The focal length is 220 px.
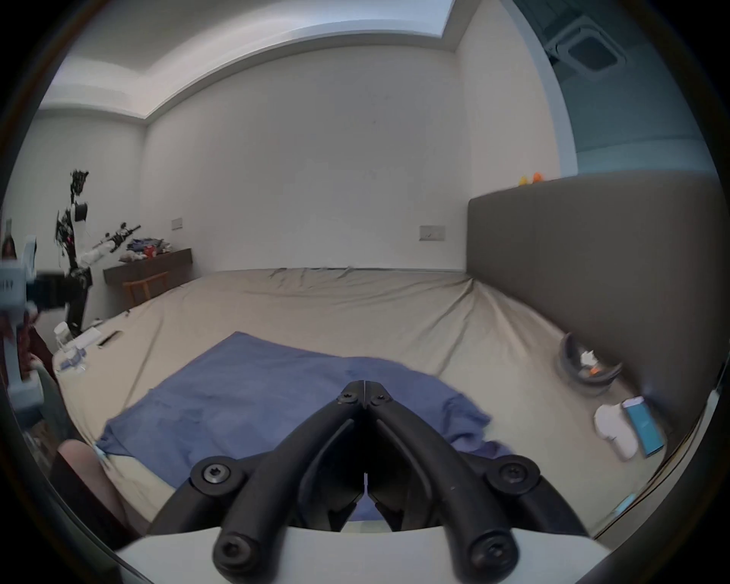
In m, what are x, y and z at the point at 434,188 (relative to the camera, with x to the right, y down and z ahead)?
(0.454, -0.683, 1.265)

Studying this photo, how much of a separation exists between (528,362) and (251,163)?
1.881 meters

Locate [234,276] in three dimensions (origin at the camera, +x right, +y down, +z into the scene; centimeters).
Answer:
(-91.2, -11.1, 132.2)

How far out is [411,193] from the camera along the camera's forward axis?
129.0 centimetres

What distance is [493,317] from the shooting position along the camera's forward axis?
25.55 inches

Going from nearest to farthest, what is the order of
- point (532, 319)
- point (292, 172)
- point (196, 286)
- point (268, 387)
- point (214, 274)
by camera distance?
point (268, 387) < point (532, 319) < point (196, 286) < point (292, 172) < point (214, 274)

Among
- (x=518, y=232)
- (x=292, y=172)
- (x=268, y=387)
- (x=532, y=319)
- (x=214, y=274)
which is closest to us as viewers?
(x=268, y=387)

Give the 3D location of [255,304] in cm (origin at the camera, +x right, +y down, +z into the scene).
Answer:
(-45.1, 5.0, 81.6)

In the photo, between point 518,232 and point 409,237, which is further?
point 409,237

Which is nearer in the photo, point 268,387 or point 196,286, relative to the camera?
point 268,387

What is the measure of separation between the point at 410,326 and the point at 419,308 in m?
0.158

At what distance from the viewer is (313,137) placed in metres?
1.209

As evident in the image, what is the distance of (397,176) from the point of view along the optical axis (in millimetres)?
1265

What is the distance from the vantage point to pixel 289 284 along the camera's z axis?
1105mm

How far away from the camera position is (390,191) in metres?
1.298

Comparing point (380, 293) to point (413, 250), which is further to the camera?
point (413, 250)

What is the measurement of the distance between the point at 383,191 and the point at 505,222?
2.578 ft

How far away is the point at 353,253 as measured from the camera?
1437 millimetres

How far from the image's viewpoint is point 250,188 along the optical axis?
1.331 meters

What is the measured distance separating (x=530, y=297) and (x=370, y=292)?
2.173 feet

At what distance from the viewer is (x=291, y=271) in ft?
4.559

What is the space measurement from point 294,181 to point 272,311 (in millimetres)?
1018

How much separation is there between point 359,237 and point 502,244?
879mm
